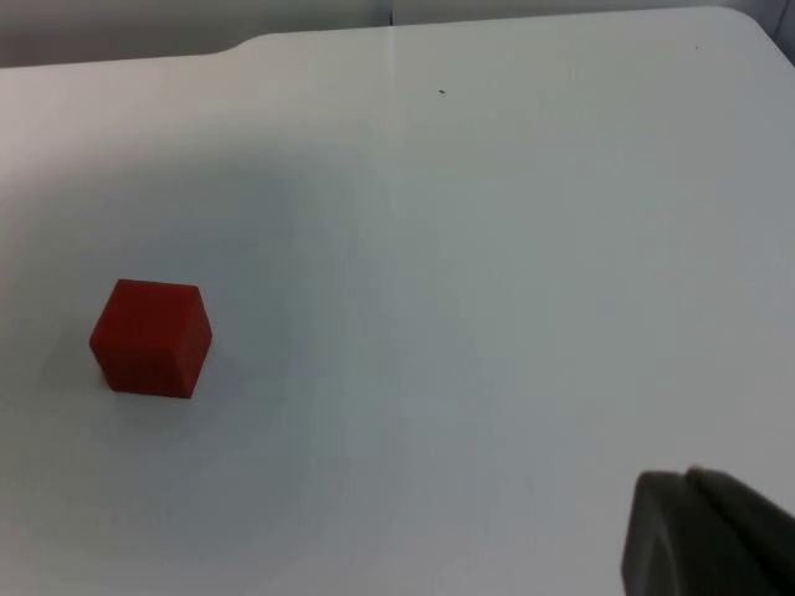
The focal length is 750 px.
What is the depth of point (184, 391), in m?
0.45
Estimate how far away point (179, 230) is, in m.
0.55
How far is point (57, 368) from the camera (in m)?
0.47
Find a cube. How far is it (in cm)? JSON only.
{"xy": [152, 337], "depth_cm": 42.1}
